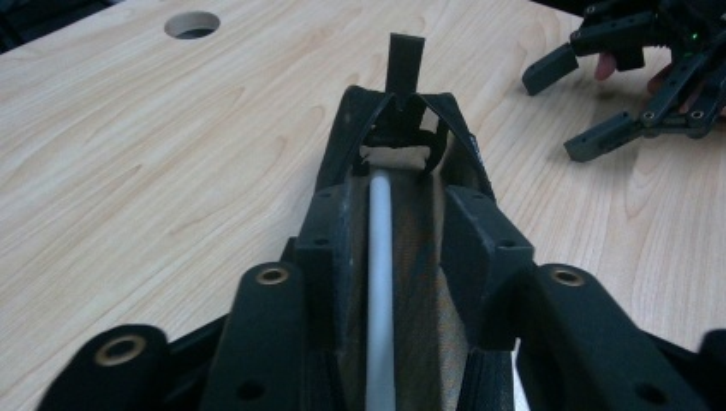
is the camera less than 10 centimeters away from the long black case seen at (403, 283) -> No
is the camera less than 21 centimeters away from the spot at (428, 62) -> No
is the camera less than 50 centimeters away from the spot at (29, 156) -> Yes
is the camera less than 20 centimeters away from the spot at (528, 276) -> Yes
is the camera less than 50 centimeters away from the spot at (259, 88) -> Yes
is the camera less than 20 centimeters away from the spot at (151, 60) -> No
